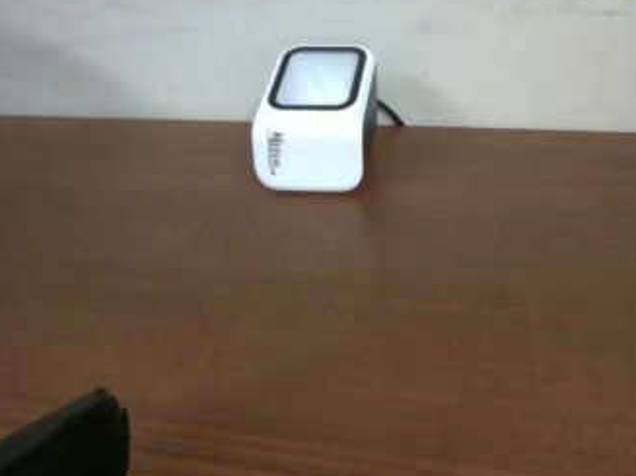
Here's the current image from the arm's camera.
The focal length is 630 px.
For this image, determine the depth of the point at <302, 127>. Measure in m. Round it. 0.50 metres
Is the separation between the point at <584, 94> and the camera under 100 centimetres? yes
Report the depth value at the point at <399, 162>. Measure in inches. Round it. 22 inches
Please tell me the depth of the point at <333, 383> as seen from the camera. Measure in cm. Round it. 34 centimetres
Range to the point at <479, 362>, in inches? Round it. 13 inches
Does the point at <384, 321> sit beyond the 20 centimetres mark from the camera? yes
